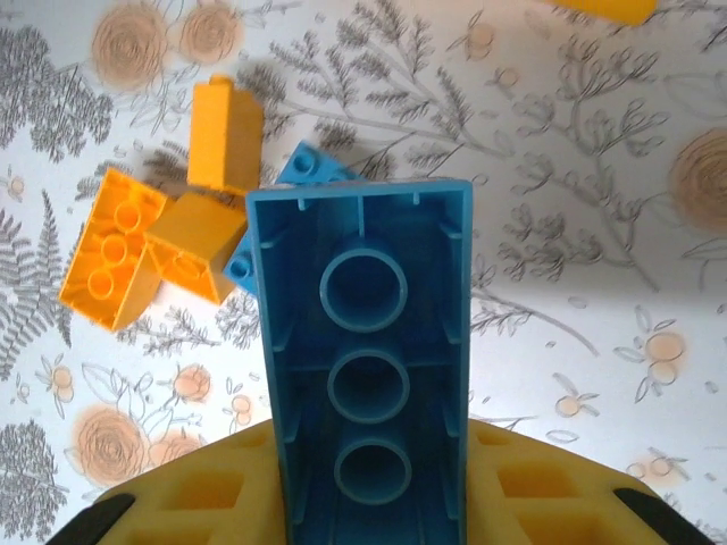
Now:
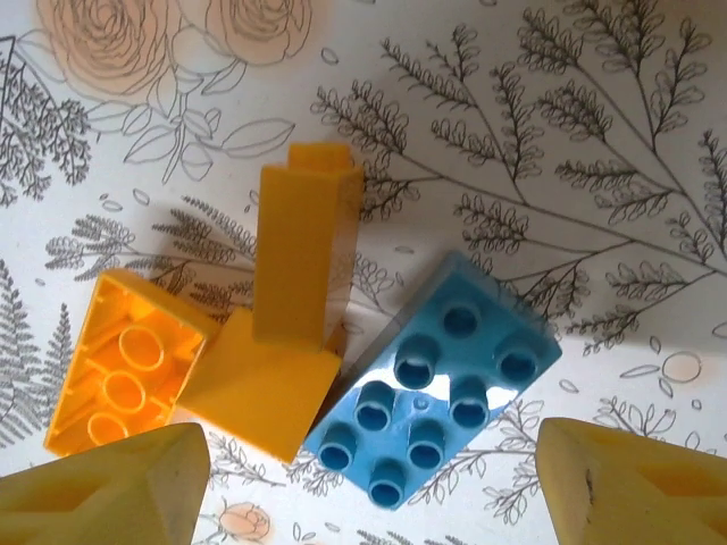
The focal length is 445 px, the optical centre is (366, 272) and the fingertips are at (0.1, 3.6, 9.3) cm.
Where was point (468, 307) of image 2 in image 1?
[305, 154]
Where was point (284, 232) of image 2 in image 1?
[205, 118]
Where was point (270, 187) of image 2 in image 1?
[198, 95]
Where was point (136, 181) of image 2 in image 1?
[136, 137]
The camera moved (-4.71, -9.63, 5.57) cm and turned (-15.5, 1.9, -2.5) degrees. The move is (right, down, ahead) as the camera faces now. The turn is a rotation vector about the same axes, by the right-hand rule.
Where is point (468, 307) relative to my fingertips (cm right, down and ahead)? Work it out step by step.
Same point in image 1: (305, 154)
Lens distortion: small
Corrected for the turn = (305, 154) rotated by (15.5, -1.9, 2.5) degrees = (290, 7)
Parallax in y = 7 − 307 = -300 px
Pixels from centre = 7 − 272 = -265 px
Depth = (focal length × move down − pixels from centre × move ahead) ÷ parallax = (445 × (-9.63) − (-265) × 5.57) ÷ (-300) = (-4285.35 − (-1476.05)) ÷ (-300) = -2809.3 ÷ (-300) = 9.4 cm
Right of the camera = (x − centre x) × depth ÷ focal length = (468 − 366) × 9.4 ÷ 445 = 2.2 cm
Down from the camera = (y − centre y) × depth ÷ focal length = (307 − 272) × 9.4 ÷ 445 = 0.7 cm
Offset = (right, down, depth) − fingertips = (2.2, 0.7, 9.4) − (0.1, 3.6, 9.3) = (2.1, -2.9, 0.1) cm
Between the fingers? no
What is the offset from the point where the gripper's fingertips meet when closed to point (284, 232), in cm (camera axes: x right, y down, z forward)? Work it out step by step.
Same point in image 1: (205, 118)
Lens distortion: small
Corrected for the turn = (205, 118) rotated by (15.5, -1.9, 2.5) degrees = (173, -47)
Parallax in y = -47 − 232 = -279 px
Pixels from centre = -47 − 272 = -319 px
Depth = (focal length × move down − pixels from centre × move ahead) ÷ parallax = (445 × (-9.63) − (-319) × 5.57) ÷ (-279) = (-4285.35 − (-1776.83)) ÷ (-279) = -2508.52 ÷ (-279) = 9.0 cm
Right of the camera = (x − centre x) × depth ÷ focal length = (284 − 366) × 9.0 ÷ 445 = -1.7 cm
Down from the camera = (y − centre y) × depth ÷ focal length = (232 − 272) × 9.0 ÷ 445 = -0.8 cm
Offset = (right, down, depth) − fingertips = (-1.7, -0.8, 9.0) − (0.1, 3.6, 9.3) = (-1.8, -4.4, -0.3) cm
Between the fingers? no
